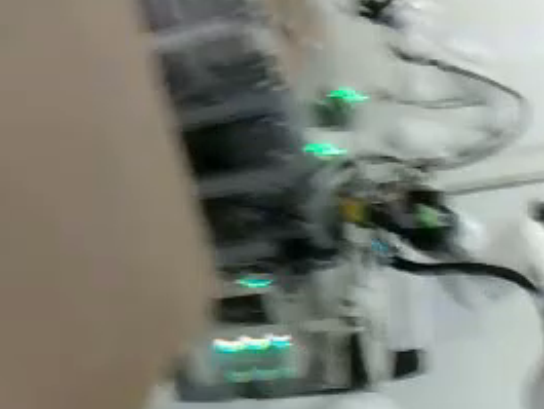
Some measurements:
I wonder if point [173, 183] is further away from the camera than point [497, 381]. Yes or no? no
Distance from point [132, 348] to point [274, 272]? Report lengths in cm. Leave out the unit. 213
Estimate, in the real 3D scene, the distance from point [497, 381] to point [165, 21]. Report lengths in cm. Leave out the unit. 243
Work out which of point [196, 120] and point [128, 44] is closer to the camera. point [128, 44]
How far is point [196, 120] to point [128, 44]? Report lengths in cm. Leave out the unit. 175
